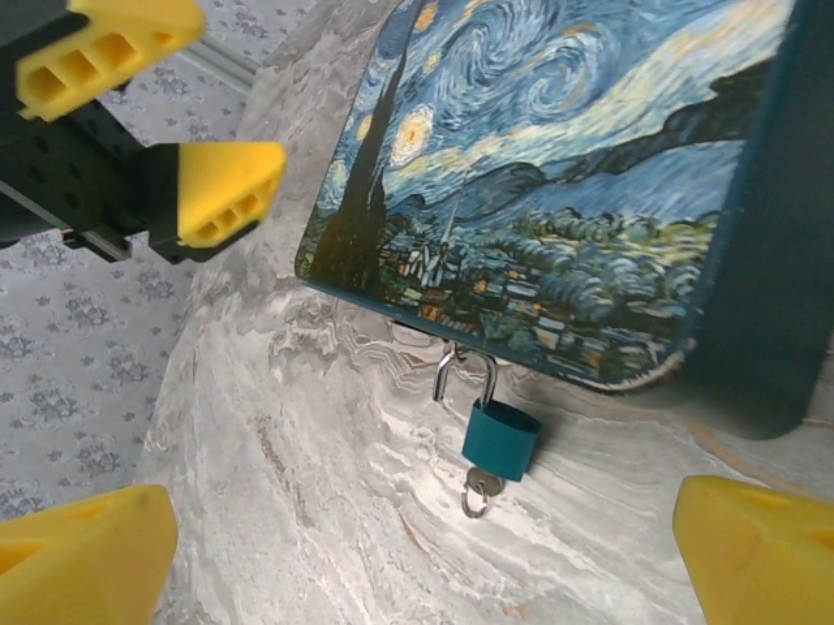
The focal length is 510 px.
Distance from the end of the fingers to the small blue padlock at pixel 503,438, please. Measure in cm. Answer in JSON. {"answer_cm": 8.5}
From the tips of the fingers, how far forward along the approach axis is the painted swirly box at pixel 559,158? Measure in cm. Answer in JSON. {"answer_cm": 5.3}
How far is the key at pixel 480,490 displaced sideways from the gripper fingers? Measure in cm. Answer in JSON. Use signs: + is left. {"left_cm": -2.4}
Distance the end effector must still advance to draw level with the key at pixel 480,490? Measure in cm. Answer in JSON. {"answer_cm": 8.3}
